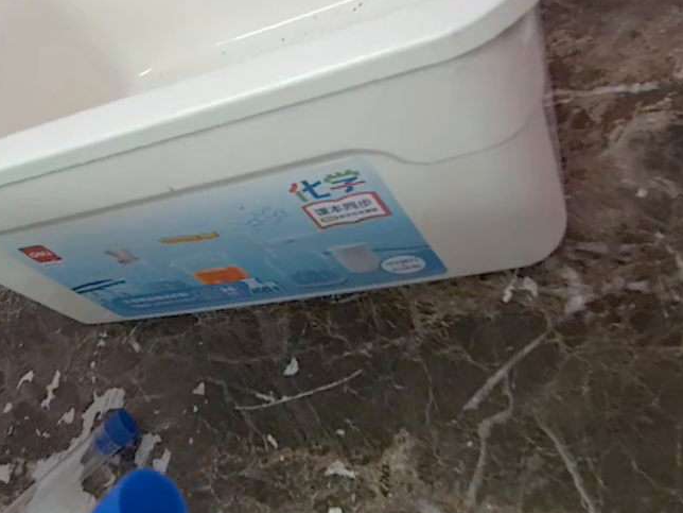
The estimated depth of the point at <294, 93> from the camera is 18 centimetres.
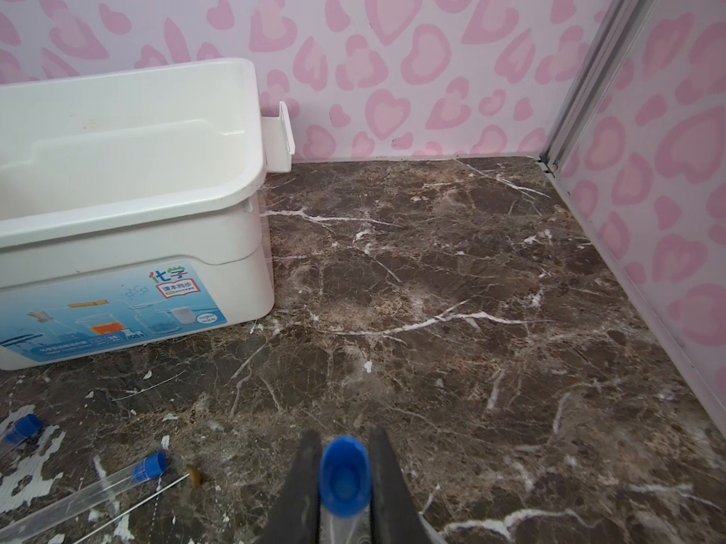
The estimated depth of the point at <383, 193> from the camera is 46 centimetres.
